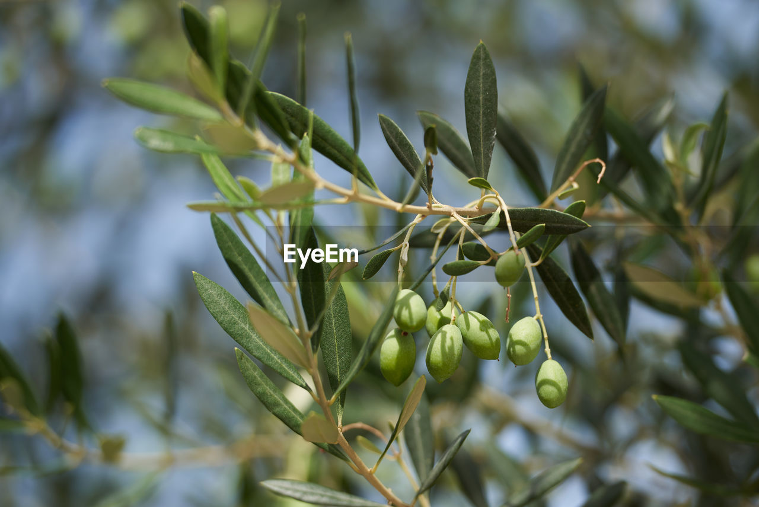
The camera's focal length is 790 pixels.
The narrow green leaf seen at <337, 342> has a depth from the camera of 27.7 centimetres.
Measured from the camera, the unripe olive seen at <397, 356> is 25.3 centimetres away.
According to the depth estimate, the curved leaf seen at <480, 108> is 28.2 centimetres from the camera.
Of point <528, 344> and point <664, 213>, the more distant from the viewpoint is point <664, 213>.
